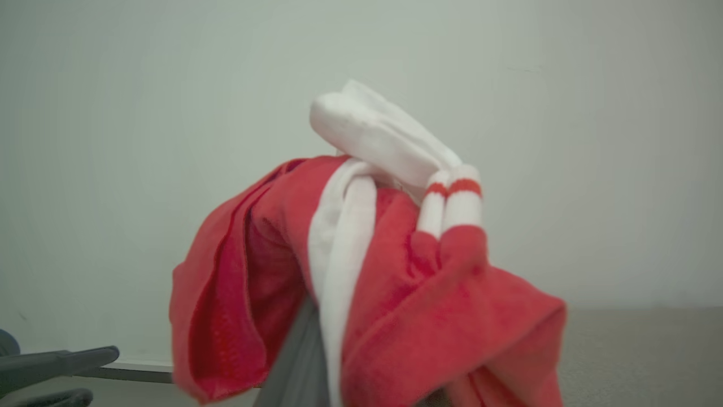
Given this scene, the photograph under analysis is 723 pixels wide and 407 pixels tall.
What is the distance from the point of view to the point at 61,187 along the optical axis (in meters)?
0.637

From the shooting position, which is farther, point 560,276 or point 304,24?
point 560,276

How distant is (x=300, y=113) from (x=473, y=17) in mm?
401

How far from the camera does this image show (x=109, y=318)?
71.6 cm

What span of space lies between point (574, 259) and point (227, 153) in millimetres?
860

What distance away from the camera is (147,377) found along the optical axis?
0.753m

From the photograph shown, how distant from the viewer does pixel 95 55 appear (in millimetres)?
569

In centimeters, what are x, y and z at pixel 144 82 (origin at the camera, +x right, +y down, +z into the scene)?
(-46.2, -30.9, 58.3)

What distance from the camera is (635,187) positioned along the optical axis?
24.07 inches

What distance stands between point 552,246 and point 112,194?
105.5 cm

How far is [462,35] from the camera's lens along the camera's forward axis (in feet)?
1.806

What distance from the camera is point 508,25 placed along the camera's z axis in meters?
0.543

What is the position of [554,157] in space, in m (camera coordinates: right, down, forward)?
(0.437, -0.151, 0.602)

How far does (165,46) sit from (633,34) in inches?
38.79

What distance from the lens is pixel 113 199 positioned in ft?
2.110

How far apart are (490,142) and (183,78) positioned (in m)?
0.676

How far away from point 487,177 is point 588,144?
23.3cm

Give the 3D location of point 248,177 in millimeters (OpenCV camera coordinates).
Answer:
(-251, -107, 628)

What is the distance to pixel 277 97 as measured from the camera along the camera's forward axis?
1.929 ft

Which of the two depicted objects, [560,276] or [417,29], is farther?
[560,276]
